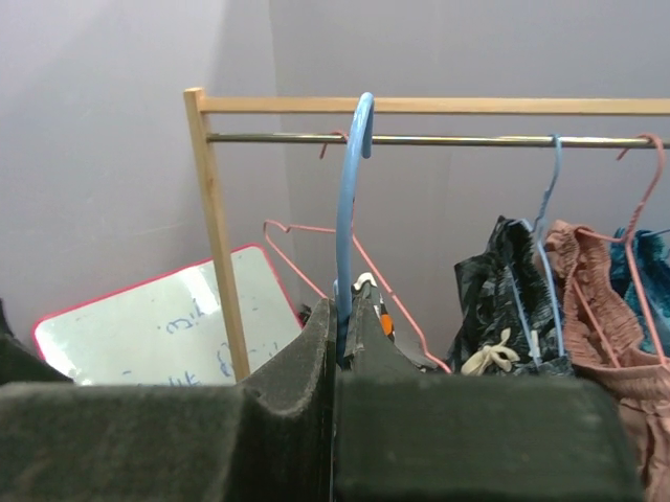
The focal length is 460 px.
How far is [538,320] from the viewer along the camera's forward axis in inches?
20.44

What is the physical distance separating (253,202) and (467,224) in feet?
1.58

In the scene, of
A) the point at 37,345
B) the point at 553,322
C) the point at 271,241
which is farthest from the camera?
the point at 271,241

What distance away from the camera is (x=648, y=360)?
0.38 meters

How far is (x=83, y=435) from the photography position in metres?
0.03

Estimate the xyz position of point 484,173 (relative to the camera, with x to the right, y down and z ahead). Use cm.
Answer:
(25.7, -13.4, 76.3)

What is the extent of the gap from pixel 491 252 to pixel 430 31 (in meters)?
0.39

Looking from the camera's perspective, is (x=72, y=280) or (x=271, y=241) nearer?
(x=72, y=280)

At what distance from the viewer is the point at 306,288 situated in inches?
47.15

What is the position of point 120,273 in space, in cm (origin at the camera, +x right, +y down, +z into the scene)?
(-39.1, 4.1, 86.3)

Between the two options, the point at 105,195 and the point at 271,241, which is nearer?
the point at 105,195

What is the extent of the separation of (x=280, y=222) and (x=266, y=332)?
12.24 inches

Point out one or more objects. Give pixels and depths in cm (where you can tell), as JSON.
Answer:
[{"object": "metal rail", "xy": [554, 139], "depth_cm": 39.9}, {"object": "hanger", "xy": [349, 209]}]

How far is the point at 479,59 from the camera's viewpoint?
2.303 feet

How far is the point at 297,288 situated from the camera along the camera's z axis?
1207 millimetres

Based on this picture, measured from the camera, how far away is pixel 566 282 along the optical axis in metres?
0.54

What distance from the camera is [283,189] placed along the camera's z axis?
42.91 inches

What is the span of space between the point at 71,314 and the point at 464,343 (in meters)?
0.65
